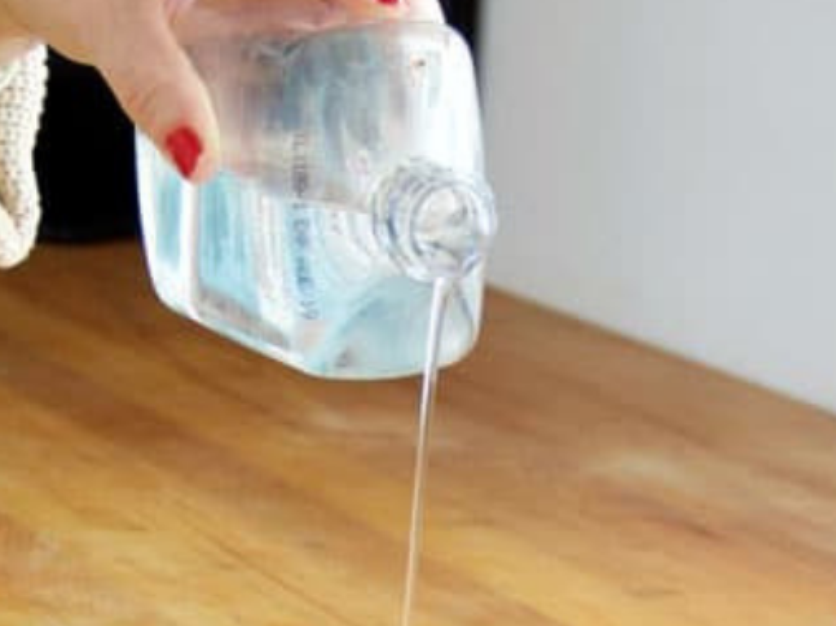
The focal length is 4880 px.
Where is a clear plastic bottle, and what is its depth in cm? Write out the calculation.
Location: (327, 197)
Opposite edges: (268, 355), (403, 22)
Span in the image = √((403 - 268)² + (355 - 22)²) = 359 px
Actual span ≈ 9.6 cm
Distance from the camera = focal length × actual span / span in the image = 4880 × 9.6 / 359 = 130.5 cm
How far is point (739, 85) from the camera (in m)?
1.914
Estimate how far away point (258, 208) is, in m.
1.315
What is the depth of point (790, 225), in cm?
189.0
